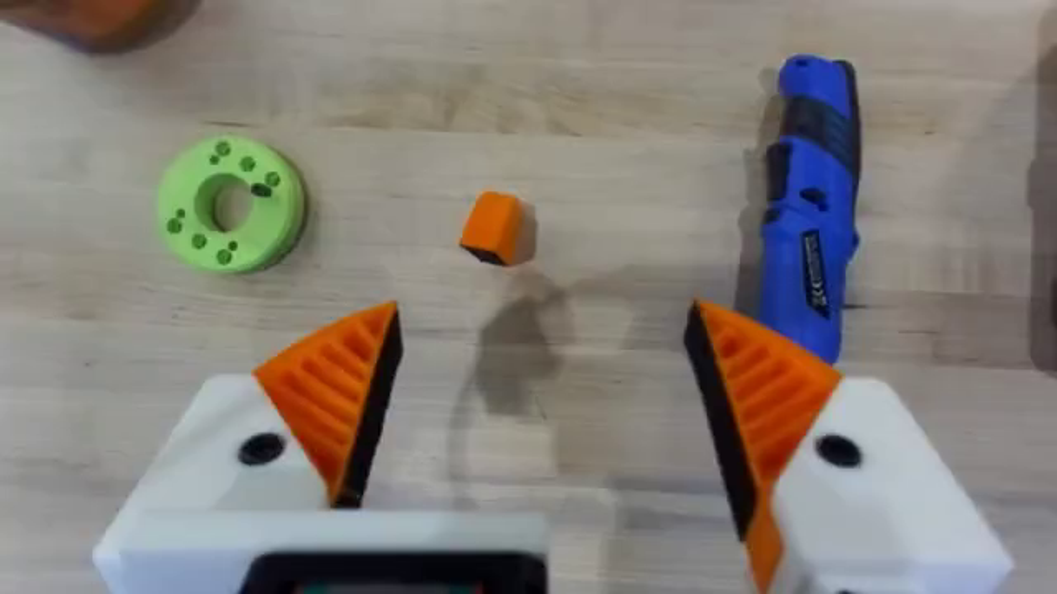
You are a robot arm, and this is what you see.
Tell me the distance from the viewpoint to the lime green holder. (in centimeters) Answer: 39.9 cm
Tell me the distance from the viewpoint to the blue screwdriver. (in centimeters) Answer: 34.2 cm
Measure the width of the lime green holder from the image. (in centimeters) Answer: 9.4 cm
